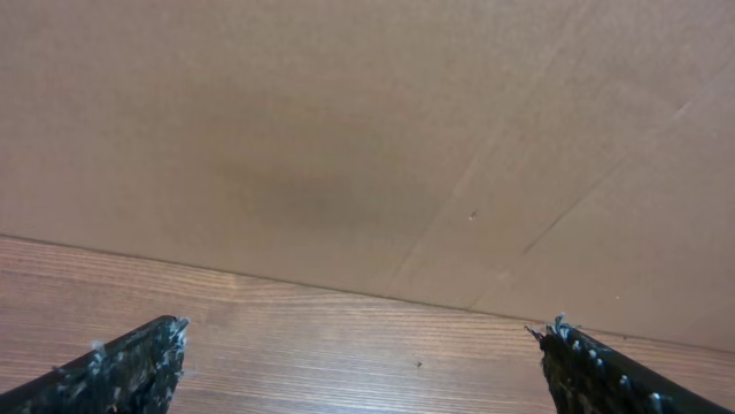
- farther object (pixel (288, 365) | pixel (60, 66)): pixel (288, 365)
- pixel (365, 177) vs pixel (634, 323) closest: pixel (365, 177)
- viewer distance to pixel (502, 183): 15.6 inches
